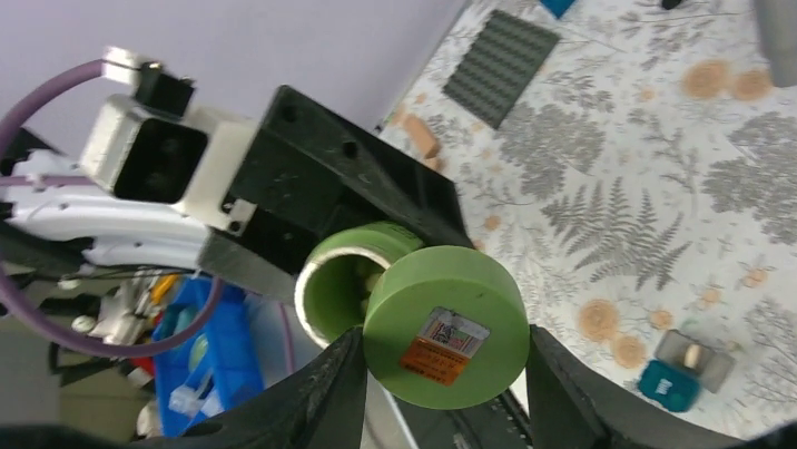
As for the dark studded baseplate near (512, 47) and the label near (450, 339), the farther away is the dark studded baseplate.
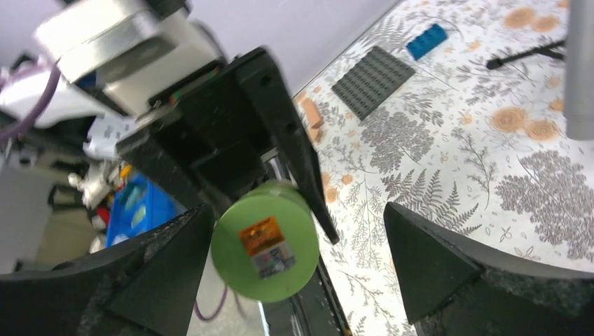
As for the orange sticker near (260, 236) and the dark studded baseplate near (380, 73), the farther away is the dark studded baseplate.
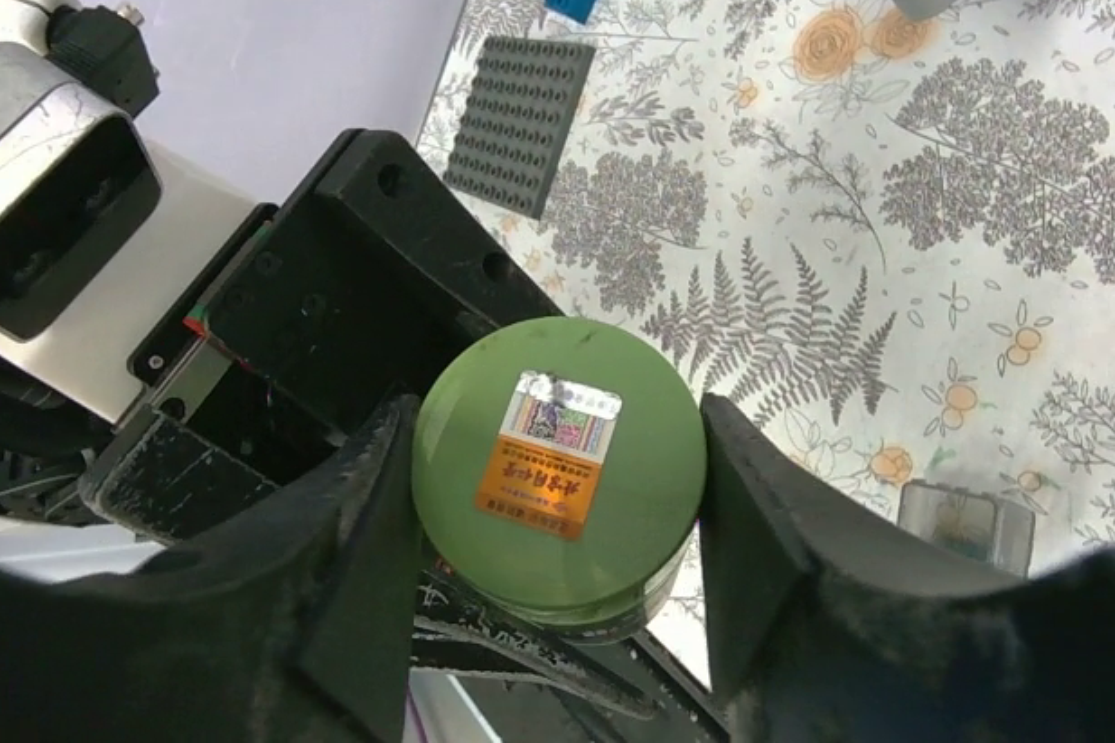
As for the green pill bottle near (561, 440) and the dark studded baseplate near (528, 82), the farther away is the dark studded baseplate.
